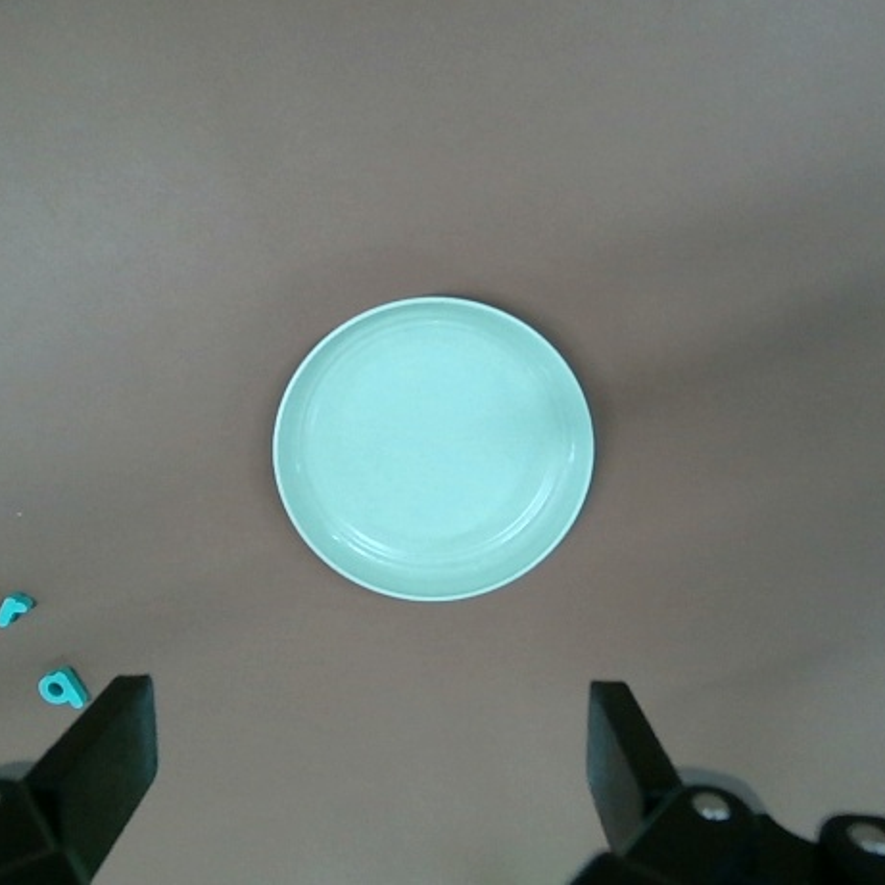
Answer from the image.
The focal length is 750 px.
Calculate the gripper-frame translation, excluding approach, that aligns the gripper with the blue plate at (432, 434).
right by 17 mm, then up by 18 mm

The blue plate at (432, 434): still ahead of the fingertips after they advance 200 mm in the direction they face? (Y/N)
Y

